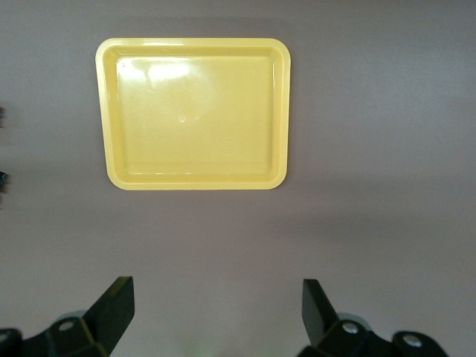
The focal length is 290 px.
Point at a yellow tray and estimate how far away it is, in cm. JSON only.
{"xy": [108, 111], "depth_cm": 51.1}
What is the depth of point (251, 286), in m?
0.620
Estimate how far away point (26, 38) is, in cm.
50.6
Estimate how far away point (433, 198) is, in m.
0.581
